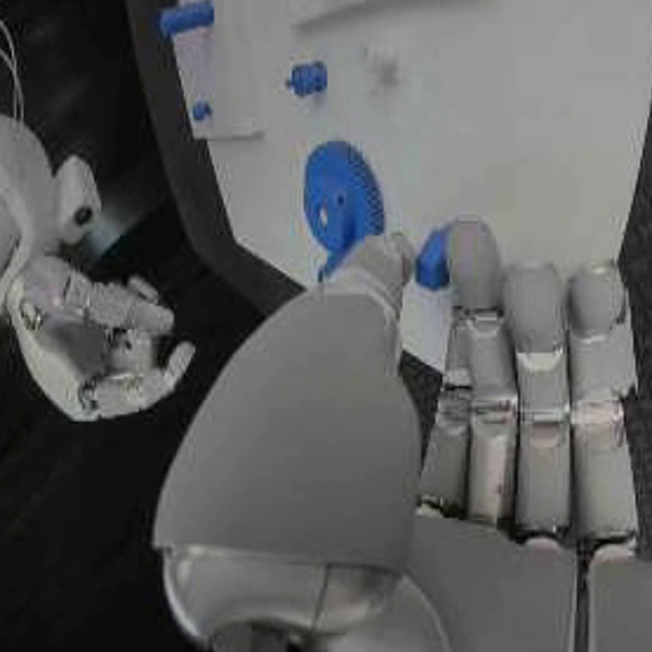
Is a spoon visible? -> No
